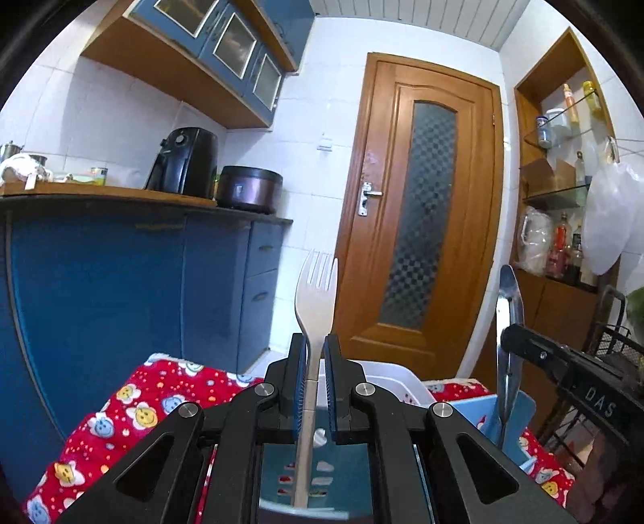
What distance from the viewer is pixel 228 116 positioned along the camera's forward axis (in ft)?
3.59

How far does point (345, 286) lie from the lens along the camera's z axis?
132.2 cm

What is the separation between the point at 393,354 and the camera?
1.32 meters

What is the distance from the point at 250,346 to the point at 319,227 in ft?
2.35

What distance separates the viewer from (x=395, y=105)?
110.3 cm

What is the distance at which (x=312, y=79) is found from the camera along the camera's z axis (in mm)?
1163

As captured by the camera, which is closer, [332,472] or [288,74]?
[332,472]

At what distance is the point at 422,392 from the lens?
0.746 ft

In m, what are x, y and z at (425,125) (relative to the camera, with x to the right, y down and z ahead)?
(0.597, -0.830, 1.093)

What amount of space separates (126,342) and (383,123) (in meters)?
1.44

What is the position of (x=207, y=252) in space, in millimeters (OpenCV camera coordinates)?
(-332, -73, 699)

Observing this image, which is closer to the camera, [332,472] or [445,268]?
[332,472]

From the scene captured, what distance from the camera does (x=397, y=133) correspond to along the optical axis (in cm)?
113.4

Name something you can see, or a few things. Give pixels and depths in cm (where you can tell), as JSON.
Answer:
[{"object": "red cartoon-print cloth", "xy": [121, 410]}, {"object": "pale plastic fork", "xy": [316, 298], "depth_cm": 13.9}, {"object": "white plastic basket", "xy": [401, 382], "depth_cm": 25.9}]

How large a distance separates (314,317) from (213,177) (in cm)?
92.1

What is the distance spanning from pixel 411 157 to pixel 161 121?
1256 mm

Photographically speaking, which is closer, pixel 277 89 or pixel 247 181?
pixel 247 181

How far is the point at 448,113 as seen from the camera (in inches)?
41.12
